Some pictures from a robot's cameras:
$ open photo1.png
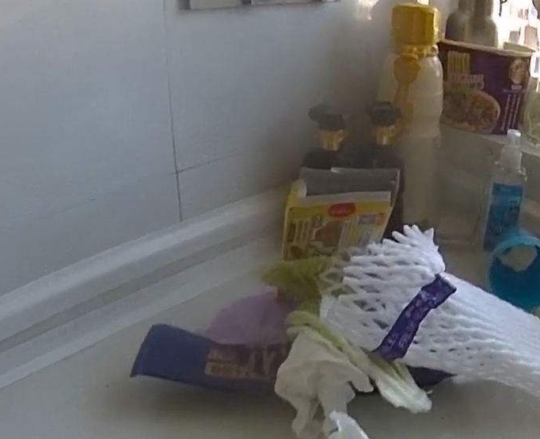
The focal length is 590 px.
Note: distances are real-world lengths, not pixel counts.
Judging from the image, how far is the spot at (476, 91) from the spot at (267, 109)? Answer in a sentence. It's about 25 cm.
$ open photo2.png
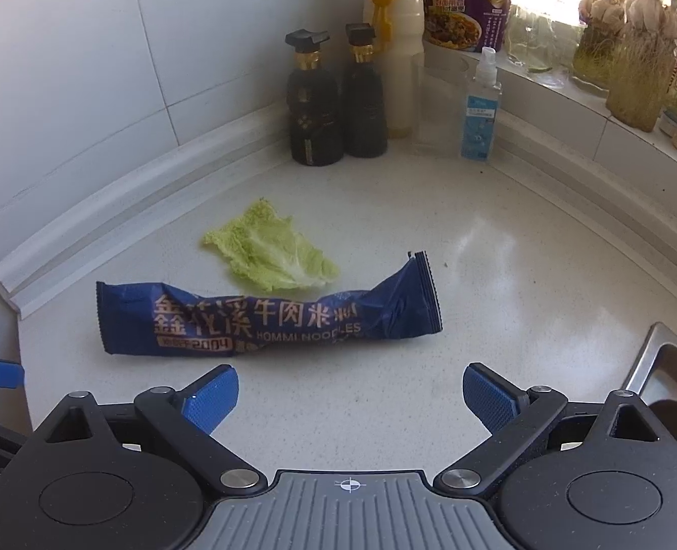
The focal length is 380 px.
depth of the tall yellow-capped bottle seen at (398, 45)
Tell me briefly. 36 cm, roughly.
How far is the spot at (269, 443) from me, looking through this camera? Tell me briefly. 22 cm or so.
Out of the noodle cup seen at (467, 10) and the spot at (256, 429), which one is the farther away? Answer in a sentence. The noodle cup seen at (467, 10) is deeper.
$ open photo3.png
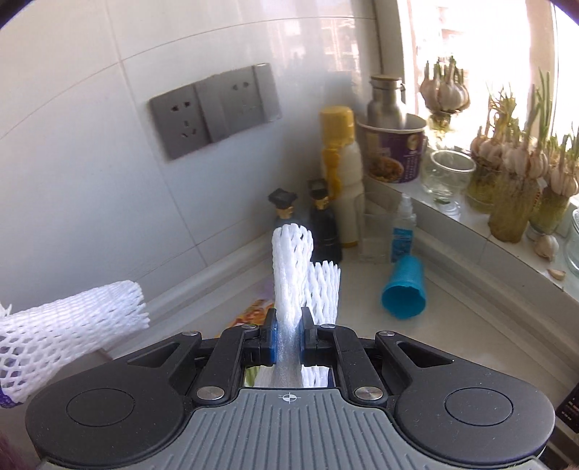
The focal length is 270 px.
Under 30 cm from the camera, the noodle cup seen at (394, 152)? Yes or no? No
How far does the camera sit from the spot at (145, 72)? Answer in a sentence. I'd estimate 24 cm.
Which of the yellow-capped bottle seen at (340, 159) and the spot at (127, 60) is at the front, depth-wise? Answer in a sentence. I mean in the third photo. The spot at (127, 60) sits closer.
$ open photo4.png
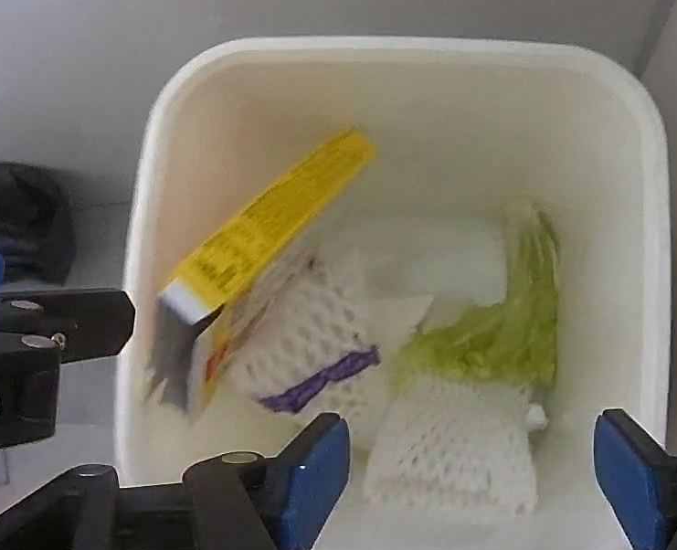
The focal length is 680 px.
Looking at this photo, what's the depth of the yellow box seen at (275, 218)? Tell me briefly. Approximately 28 cm.
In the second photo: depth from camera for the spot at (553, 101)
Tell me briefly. 33 cm, roughly.
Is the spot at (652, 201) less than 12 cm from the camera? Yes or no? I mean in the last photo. No
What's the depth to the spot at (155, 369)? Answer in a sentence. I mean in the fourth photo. I'd estimate 27 cm.
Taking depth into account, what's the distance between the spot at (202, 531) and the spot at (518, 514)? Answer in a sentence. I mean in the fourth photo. They're about 27 cm apart.
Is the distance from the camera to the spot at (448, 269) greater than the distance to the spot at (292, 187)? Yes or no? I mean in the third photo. No
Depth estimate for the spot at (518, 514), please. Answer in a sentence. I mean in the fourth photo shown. I'd say 31 cm.
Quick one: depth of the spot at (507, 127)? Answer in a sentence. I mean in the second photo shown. It's about 38 cm away.
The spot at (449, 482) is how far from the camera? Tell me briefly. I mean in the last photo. 32 cm or so.
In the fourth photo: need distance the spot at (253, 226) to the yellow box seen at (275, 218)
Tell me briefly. Roughly 1 cm in a straight line.
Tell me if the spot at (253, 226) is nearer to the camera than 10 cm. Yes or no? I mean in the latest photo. No
